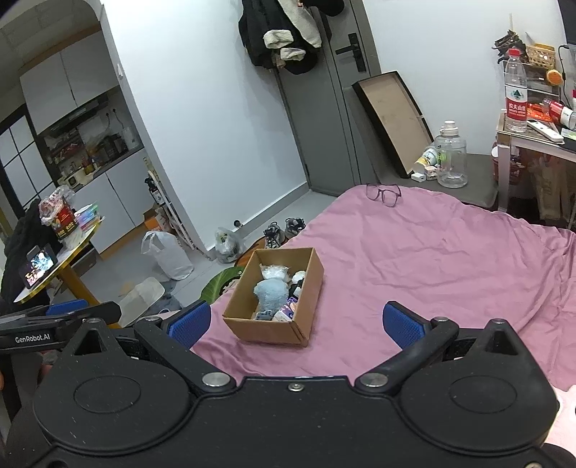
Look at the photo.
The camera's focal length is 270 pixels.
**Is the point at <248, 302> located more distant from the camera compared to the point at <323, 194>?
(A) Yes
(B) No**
B

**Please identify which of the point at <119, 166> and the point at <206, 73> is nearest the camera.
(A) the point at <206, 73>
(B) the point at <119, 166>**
A

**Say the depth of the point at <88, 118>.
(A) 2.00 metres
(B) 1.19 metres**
A

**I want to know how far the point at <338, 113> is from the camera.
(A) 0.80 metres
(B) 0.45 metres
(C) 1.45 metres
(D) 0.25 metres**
C

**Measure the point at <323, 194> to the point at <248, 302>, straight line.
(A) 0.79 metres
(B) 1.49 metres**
B

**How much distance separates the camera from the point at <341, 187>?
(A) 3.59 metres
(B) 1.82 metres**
B

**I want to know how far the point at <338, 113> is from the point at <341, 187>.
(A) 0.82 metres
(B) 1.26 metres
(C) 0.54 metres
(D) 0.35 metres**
C

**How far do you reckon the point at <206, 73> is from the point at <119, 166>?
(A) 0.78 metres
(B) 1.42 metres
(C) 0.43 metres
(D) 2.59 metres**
B

